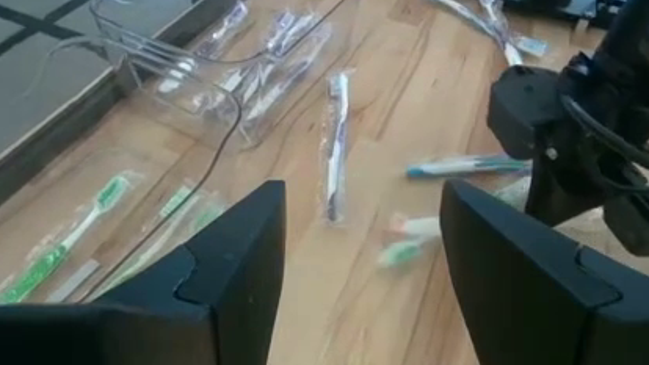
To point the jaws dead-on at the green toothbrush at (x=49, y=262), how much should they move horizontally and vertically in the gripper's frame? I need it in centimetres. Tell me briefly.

Translate 20.4 cm left and 16.3 cm down.

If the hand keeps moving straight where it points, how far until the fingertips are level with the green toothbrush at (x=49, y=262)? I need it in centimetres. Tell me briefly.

It's 19.8 cm.

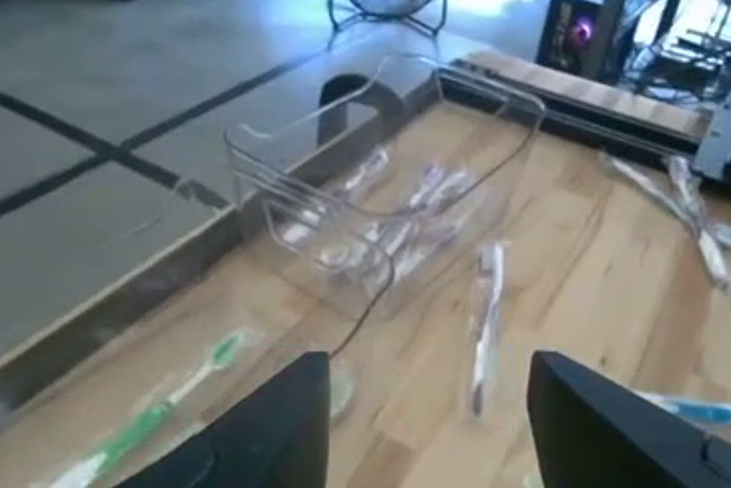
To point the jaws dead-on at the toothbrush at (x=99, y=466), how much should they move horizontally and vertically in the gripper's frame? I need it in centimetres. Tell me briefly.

Translate 17.2 cm left and 17.9 cm down.

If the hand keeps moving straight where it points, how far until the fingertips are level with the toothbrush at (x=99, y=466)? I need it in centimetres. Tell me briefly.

It's 21.1 cm.

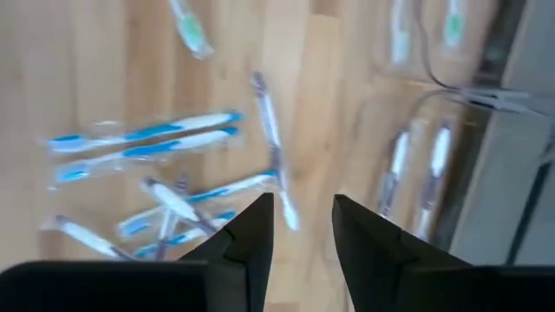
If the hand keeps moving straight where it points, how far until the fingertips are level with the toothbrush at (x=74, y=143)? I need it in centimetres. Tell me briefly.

It's 17.1 cm.

